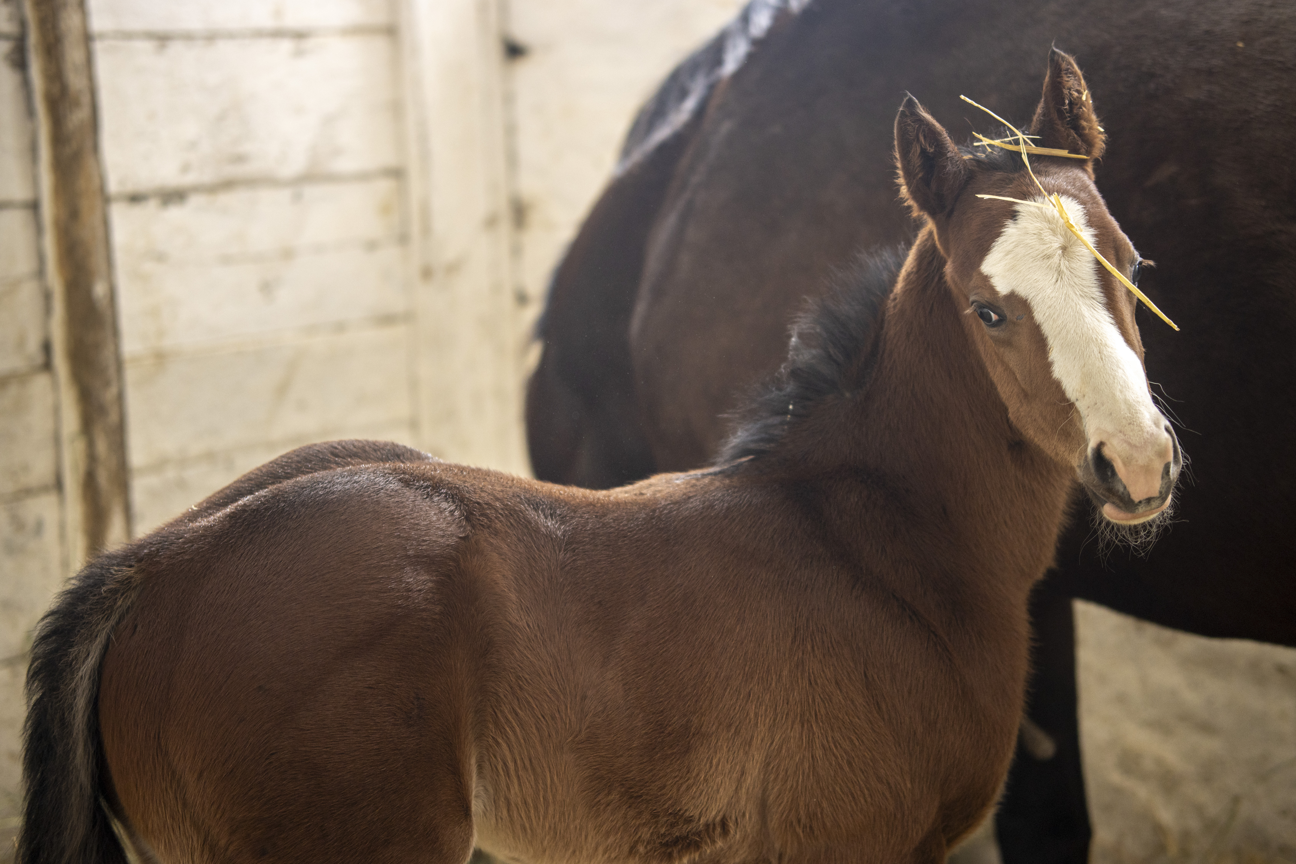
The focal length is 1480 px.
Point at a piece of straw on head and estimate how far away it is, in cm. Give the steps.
Pixel: (1058, 198)
Edges: (967, 97), (1174, 328)
Apparent size = sqrt((1174 - 967)^2 + (328 - 97)^2) = 310 px
True size ≈ 25.0 cm
Depth = focal length * true size / apparent size = 1480 * 25.0 / 310 = 119.4 cm
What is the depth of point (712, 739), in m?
1.178
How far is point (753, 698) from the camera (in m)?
1.189
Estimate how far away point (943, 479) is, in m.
1.289
